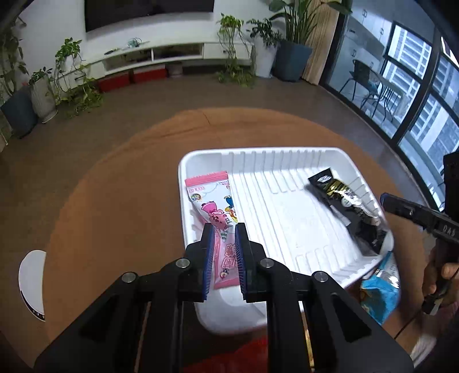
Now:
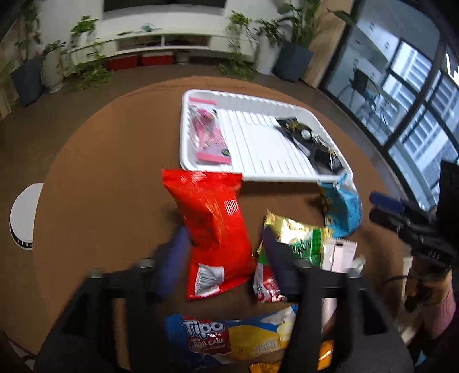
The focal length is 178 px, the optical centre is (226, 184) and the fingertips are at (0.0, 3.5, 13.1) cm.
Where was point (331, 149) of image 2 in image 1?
[375, 218]
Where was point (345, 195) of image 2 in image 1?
[387, 294]
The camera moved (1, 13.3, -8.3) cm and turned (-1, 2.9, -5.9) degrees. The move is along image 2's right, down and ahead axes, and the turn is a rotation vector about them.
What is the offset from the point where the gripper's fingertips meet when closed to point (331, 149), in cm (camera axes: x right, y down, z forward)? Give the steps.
Same point in image 1: (375, 218)
Lens distortion: too large to triangulate
Depth by eye ≈ 28.5 cm
Right of the camera ≈ 19.5 cm
Down from the camera ≈ -6.6 cm
Offset = (right, down, depth) - fingertips = (19.5, -6.6, 28.5) - (0.0, 3.5, 13.1) = (19.5, -10.1, 15.4) cm
Between the fingers? no
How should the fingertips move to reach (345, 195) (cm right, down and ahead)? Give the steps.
Same point in image 1: (387, 294)
Lens distortion: too large to triangulate
Depth by eye ≈ 19.7 cm
Right of the camera ≈ 15.8 cm
Down from the camera ≈ 1.5 cm
Offset = (right, down, depth) - fingertips = (15.8, 1.5, 19.7) - (0.0, 3.5, 13.1) = (15.8, -2.0, 6.6) cm
Between the fingers? no
